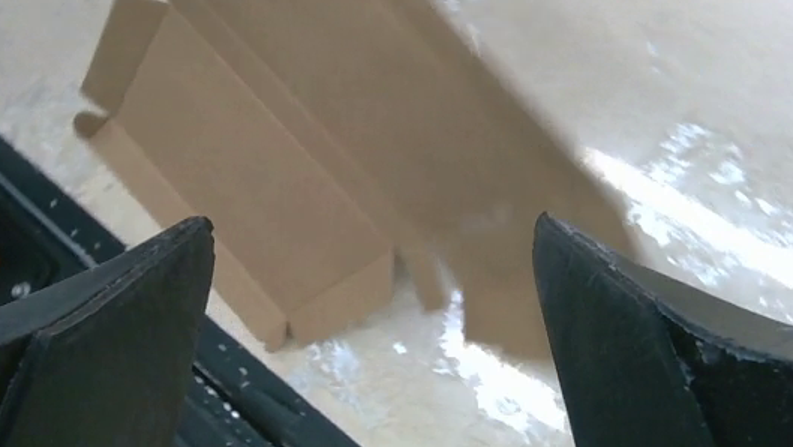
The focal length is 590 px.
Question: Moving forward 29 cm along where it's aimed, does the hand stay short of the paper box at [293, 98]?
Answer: nope

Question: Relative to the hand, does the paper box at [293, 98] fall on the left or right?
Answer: left

